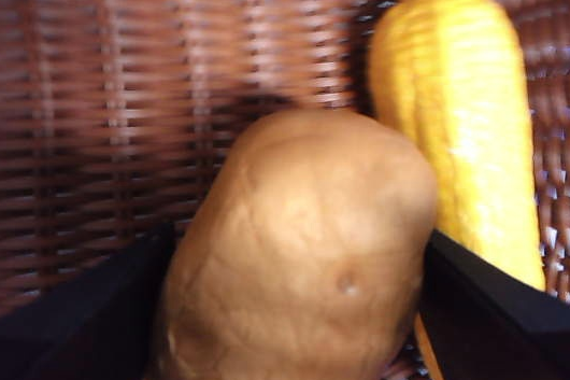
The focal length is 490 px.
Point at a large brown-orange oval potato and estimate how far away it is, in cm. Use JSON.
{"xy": [298, 255], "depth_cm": 8.9}
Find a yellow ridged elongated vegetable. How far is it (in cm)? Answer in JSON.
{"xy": [459, 126], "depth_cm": 15.4}
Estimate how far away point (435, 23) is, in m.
0.157
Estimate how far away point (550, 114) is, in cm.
18.1
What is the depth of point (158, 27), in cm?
16.1
